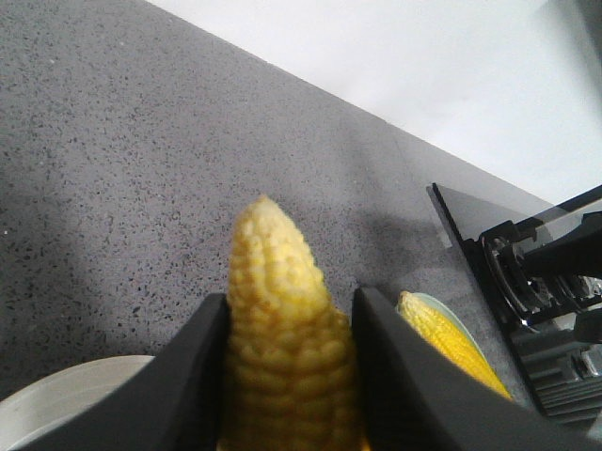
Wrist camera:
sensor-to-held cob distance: 97 millimeters
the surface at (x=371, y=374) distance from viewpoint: 99 millimeters
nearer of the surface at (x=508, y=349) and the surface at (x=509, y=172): the surface at (x=508, y=349)
